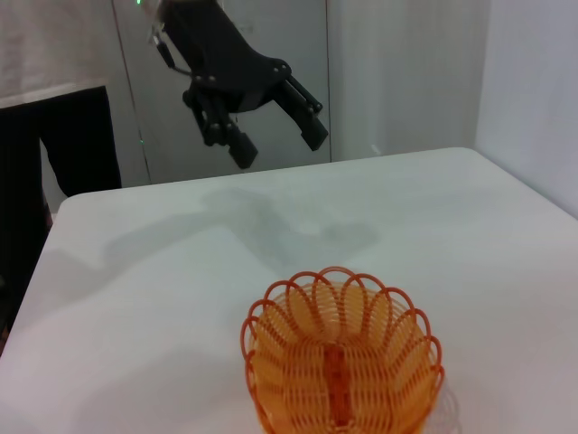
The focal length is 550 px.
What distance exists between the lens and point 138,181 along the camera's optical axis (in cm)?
174.1

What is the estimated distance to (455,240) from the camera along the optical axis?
2.043 ft

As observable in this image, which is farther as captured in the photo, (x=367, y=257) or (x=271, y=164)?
(x=271, y=164)

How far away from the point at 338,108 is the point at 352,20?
0.304 meters

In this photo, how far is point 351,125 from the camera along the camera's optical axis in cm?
151.8

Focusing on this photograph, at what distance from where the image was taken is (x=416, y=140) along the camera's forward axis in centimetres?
110.6

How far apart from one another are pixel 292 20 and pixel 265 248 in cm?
112.0

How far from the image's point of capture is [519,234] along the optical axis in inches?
24.81

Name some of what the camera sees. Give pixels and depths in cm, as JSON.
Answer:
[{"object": "basket", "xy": [341, 356], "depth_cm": 43.7}]

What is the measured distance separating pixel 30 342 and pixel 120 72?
1231mm

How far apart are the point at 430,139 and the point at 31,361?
799mm

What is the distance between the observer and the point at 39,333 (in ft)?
1.624

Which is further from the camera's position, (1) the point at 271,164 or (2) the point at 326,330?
(1) the point at 271,164

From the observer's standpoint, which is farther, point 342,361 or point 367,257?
point 367,257

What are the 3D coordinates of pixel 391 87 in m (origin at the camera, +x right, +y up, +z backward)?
(0.209, 0.285, -1.191)

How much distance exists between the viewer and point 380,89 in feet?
4.136

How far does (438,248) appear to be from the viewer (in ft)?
1.993

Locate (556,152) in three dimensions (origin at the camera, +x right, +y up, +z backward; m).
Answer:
(0.327, 0.083, -0.691)
